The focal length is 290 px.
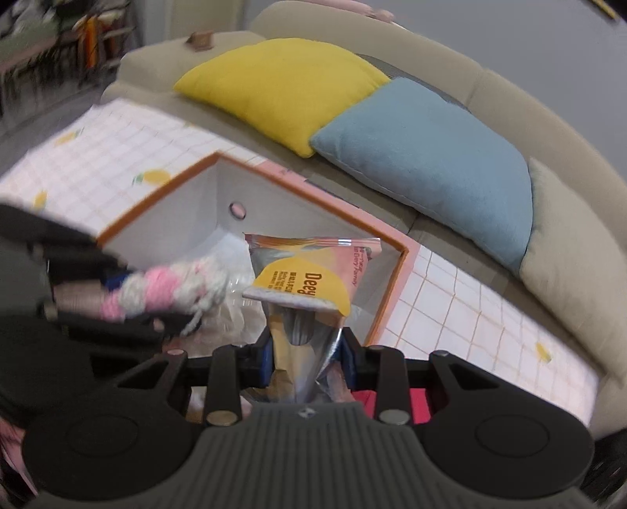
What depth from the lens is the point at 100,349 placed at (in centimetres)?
9.5

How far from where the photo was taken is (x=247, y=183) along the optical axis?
0.287m

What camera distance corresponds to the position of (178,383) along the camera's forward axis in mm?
73

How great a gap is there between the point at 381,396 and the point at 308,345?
6.4 cm

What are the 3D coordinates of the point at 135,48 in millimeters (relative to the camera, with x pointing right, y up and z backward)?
(-1342, 1683, -1501)

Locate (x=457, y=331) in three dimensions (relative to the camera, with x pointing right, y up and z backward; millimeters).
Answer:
(193, -86, -339)

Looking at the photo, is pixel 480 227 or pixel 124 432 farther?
pixel 480 227

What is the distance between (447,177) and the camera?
0.410 m

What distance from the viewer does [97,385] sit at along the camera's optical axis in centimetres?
7.8

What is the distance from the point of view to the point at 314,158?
499 mm

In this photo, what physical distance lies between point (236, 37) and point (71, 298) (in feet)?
3.824

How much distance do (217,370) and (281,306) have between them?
55 mm

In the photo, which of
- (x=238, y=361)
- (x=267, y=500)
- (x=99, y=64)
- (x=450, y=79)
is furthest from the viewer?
(x=99, y=64)

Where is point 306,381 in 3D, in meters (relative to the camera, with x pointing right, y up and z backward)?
(-0.001, -0.051, -0.124)

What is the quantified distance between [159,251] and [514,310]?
0.507 metres

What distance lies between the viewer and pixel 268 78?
498 millimetres

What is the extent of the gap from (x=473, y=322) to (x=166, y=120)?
26.40 inches

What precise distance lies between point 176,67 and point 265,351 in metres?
0.907

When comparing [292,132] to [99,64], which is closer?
[292,132]

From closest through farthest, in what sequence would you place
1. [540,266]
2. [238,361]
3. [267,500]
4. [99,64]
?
[267,500] < [238,361] < [540,266] < [99,64]

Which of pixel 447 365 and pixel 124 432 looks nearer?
pixel 124 432

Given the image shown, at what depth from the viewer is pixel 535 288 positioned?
37.2 cm

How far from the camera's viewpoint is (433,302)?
35.9 centimetres
